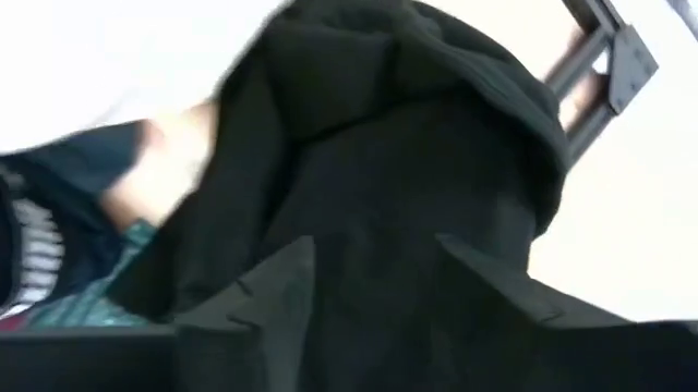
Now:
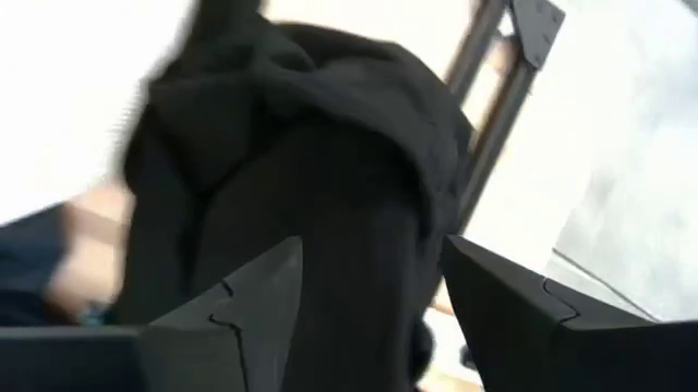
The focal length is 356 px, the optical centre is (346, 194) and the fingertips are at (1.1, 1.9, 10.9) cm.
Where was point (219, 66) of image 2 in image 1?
[339, 23]
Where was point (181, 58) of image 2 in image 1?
[298, 3]
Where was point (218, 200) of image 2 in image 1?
[318, 153]
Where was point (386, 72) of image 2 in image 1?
[507, 73]
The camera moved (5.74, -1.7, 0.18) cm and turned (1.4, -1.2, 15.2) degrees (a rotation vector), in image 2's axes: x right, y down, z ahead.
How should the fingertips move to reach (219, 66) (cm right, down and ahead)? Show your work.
In image 1: (339, 23)
Lens distortion: small
Corrected for the turn = (339, 23) rotated by (-1.4, 1.2, -15.2) degrees = (304, 40)
Parallax in x = 304 - 219 = 85 px
Pixels from centre = 304 - 346 = -42 px
Depth = (focal length · move right - pixels from centre · move ahead) / parallax = (356 · 5.74 - (-42) · 0.18) / 85 = (2043.44 - (-7.56)) / 85 = 2051 / 85 = 24.1 cm
Right of the camera = (x - centre x) · depth / focal length = (219 - 346) · 24.1 / 356 = -8.6 cm
Down from the camera = (y - centre y) · depth / focal length = (66 - 194) · 24.1 / 356 = -8.7 cm
Offset = (right, down, depth) - fingertips = (-8.6, -8.7, 24.1) - (1.1, 1.9, 10.9) = (-9.7, -10.6, 13.2) cm
Between the fingers? no
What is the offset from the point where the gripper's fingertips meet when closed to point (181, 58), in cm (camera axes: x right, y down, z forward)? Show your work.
In image 1: (298, 3)
Lens distortion: small
Corrected for the turn = (298, 3) rotated by (-1.4, 1.2, -15.2) degrees = (260, 33)
Parallax in x = 260 - 181 = 79 px
Pixels from centre = 260 - 346 = -86 px
Depth = (focal length · move right - pixels from centre · move ahead) / parallax = (356 · 5.74 - (-86) · 0.18) / 79 = (2043.44 - (-15.48)) / 79 = 2058.92 / 79 = 26.1 cm
Right of the camera ≈ -12.3 cm
Down from the camera ≈ -10.1 cm
Offset = (right, down, depth) - fingertips = (-12.3, -10.1, 26.1) - (1.1, 1.9, 10.9) = (-13.4, -12.0, 15.2) cm
Between the fingers? no
